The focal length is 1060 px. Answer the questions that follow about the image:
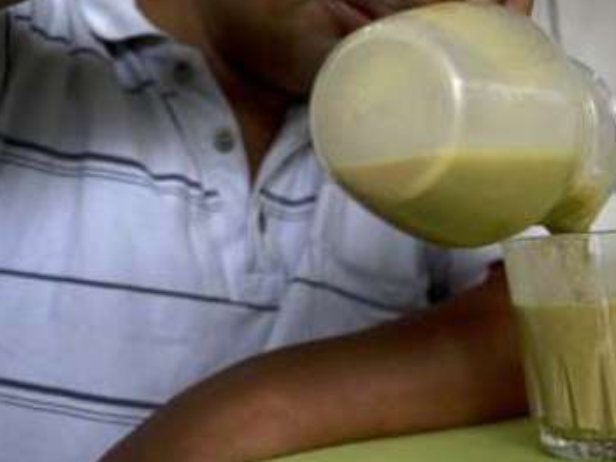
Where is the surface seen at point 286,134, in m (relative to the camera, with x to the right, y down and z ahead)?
(-0.02, -0.07, 0.78)

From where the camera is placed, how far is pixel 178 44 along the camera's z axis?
77 cm

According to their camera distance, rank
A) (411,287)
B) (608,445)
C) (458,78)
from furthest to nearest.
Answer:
(411,287), (608,445), (458,78)

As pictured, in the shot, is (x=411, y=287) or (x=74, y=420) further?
(x=411, y=287)

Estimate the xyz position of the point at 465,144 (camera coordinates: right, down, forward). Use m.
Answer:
(0.06, -0.04, 0.44)

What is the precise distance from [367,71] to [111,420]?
33 cm

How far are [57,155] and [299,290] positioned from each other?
7.6 inches

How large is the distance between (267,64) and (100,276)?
191 mm

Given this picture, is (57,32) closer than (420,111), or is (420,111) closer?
(420,111)

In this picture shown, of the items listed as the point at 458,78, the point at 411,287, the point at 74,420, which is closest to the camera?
the point at 458,78

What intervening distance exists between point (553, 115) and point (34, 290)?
377mm

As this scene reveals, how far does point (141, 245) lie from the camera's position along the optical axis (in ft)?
2.33

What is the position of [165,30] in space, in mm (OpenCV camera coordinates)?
(-110, -156, 808)

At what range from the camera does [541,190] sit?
482mm

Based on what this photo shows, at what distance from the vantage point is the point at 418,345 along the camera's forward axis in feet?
2.11

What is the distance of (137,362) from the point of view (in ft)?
2.30

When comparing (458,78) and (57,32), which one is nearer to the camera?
(458,78)

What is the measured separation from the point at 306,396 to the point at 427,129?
0.20 m

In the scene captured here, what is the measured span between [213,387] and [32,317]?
0.54 feet

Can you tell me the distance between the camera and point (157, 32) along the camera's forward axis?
76cm

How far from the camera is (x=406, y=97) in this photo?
44 cm

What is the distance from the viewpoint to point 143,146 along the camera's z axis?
0.72 m

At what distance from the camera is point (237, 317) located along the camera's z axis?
2.40 ft
